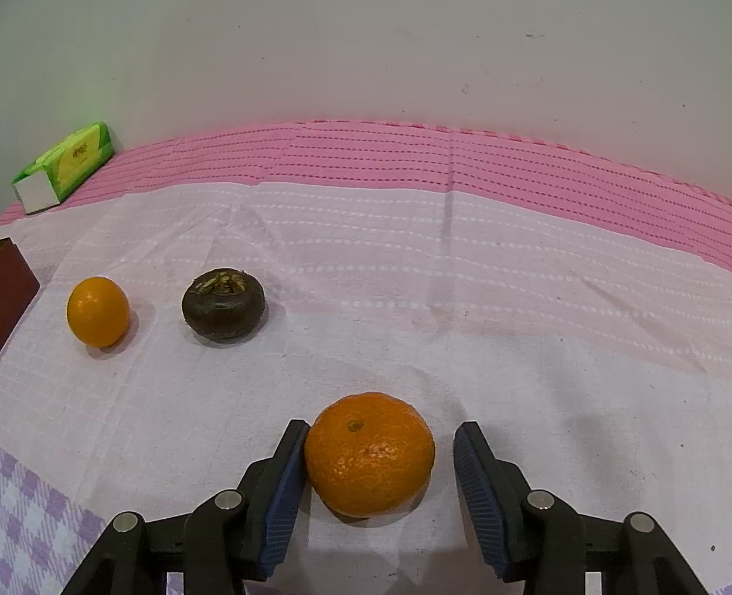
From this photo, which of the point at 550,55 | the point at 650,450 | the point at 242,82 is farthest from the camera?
the point at 242,82

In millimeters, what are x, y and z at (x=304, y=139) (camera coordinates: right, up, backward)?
(-59, 153, -321)

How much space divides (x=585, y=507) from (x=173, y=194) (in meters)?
0.336

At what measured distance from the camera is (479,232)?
205 millimetres

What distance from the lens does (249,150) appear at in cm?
31.7

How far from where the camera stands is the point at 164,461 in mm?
113

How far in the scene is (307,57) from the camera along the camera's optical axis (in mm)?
312

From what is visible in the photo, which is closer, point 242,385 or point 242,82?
point 242,385

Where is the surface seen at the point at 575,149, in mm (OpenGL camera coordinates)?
(215, 163, -312)

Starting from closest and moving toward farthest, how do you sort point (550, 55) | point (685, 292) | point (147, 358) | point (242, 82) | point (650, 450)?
point (650, 450) < point (147, 358) < point (685, 292) < point (550, 55) < point (242, 82)

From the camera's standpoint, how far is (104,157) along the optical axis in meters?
0.385

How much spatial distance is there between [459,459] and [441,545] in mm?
29

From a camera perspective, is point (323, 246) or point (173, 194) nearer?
point (323, 246)

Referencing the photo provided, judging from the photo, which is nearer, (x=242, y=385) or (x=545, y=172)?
(x=242, y=385)

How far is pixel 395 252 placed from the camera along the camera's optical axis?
7.56 inches

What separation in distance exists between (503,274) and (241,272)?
0.424 feet

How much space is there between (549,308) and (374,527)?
127 mm

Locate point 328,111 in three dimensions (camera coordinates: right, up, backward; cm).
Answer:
(-4.2, 20.1, -35.1)

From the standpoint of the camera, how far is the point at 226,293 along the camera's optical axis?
0.149 meters

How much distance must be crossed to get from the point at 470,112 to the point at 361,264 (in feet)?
0.814

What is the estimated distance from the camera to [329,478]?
88mm

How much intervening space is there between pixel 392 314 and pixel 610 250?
159 mm

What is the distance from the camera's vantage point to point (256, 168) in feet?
0.930
